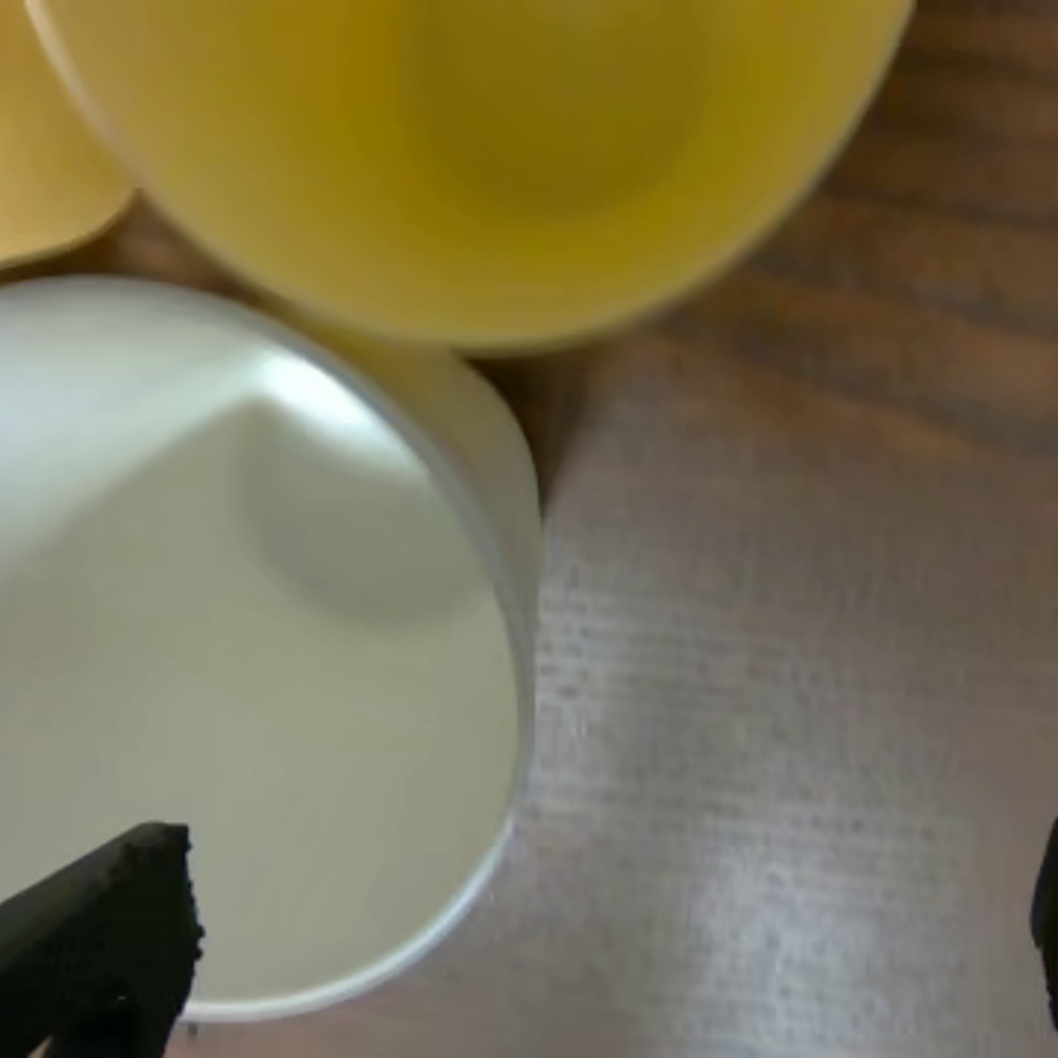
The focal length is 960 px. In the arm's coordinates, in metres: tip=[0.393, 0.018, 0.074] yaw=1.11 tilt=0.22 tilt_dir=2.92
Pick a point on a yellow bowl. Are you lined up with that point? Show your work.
Yellow bowl: at (474, 166)
Where the gripper would land: (614, 599)
Offset right in the image ≈ -0.024 m
Offset up in the image ≈ 0.076 m
Image right, in the arm's axes = (cos(yaw), sin(yaw)) = (cos(1.11), sin(1.11)) = (0.445, 0.896)
Image up, in the arm's axes = (-sin(yaw), cos(yaw)) = (-0.896, 0.445)
Move = offset right × image right + offset up × image up = -0.024 × (0.445, 0.896) + 0.076 × (-0.896, 0.445) = (-0.079, 0.012) m
Target = tip + move = (0.393, 0.018) + (-0.079, 0.012) = (0.314, 0.030) m
Distance to move = √((-0.079)² + 0.012²) = 0.080 m
Lined up (within 0.02 m)? 0.080 ≥ 0.02, so no
